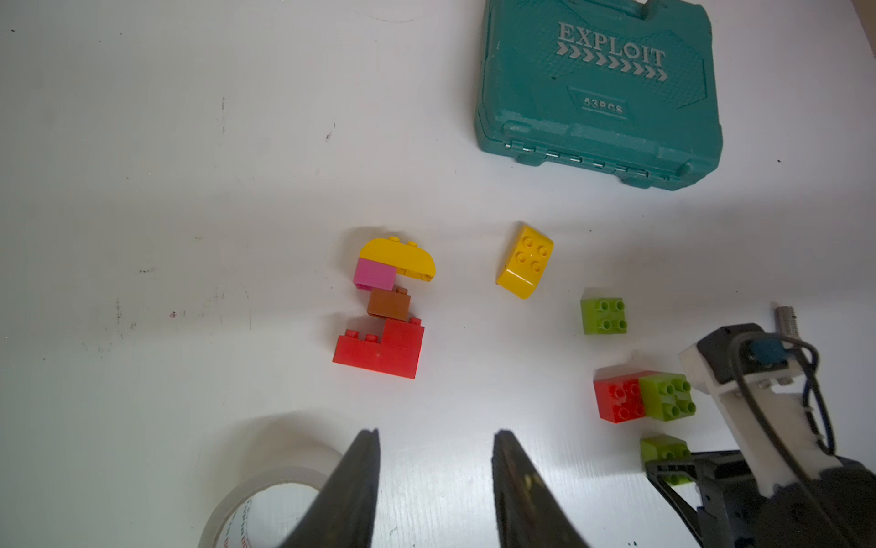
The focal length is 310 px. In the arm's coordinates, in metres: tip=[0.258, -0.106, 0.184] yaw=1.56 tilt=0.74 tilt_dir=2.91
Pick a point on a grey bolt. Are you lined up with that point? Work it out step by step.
Grey bolt: at (786, 317)
Going straight down, the gripper lands at: (397, 389)
Gap right in the image ~ 0.408 m
Gap up in the image ~ 0.063 m
Image right, in the arm's axes = (cos(yaw), sin(yaw)) = (cos(1.56), sin(1.56)) = (0.011, 1.000)
Image up, in the arm's axes = (-sin(yaw), cos(yaw)) = (-1.000, 0.011)
Move = gap right * image right + gap up * image up = 0.408 * (0.011, 1.000) + 0.063 * (-1.000, 0.011) = (-0.059, 0.409) m
New position = tip + move = (0.258, -0.106) + (-0.059, 0.409) = (0.199, 0.303) m
Length of the move = sqrt((-0.059)**2 + 0.409**2) = 0.413 m
Lined up (within 0.02 m)? 0.413 >= 0.02, so no
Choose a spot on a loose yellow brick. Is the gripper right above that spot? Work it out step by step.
Loose yellow brick: at (523, 260)
Going straight down, the gripper lands at: (397, 389)
Gap right in the image ~ 0.108 m
Gap up in the image ~ 0.104 m
Image right, in the arm's axes = (cos(yaw), sin(yaw)) = (cos(1.56), sin(1.56)) = (0.011, 1.000)
Image up, in the arm's axes = (-sin(yaw), cos(yaw)) = (-1.000, 0.011)
Move = gap right * image right + gap up * image up = 0.108 * (0.011, 1.000) + 0.104 * (-1.000, 0.011) = (-0.103, 0.109) m
New position = tip + move = (0.258, -0.106) + (-0.103, 0.109) = (0.155, 0.003) m
Length of the move = sqrt((-0.103)**2 + 0.109**2) = 0.150 m
Lined up (within 0.02 m)? 0.150 >= 0.02, so no
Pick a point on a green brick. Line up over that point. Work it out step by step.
Green brick: at (605, 315)
Going straight down, the gripper lands at: (397, 389)
Gap right in the image ~ 0.187 m
Gap up in the image ~ 0.060 m
Image right, in the arm's axes = (cos(yaw), sin(yaw)) = (cos(1.56), sin(1.56)) = (0.011, 1.000)
Image up, in the arm's axes = (-sin(yaw), cos(yaw)) = (-1.000, 0.011)
Move = gap right * image right + gap up * image up = 0.187 * (0.011, 1.000) + 0.060 * (-1.000, 0.011) = (-0.058, 0.188) m
New position = tip + move = (0.258, -0.106) + (-0.058, 0.188) = (0.200, 0.082) m
Length of the move = sqrt((-0.058)**2 + 0.188**2) = 0.197 m
Lined up before the move (within 0.02 m)? 0.197 >= 0.02, so no
